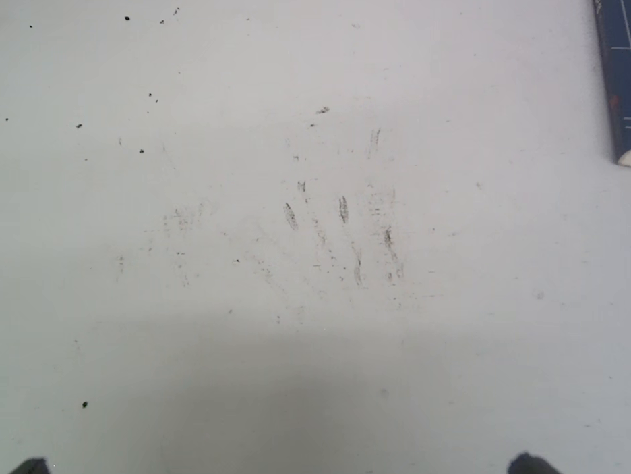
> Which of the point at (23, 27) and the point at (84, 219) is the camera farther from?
The point at (23, 27)
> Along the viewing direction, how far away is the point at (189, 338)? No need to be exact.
19 centimetres
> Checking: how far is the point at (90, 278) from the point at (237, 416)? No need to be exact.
9 centimetres
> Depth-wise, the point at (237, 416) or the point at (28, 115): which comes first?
The point at (237, 416)
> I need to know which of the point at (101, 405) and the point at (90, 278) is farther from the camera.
The point at (90, 278)
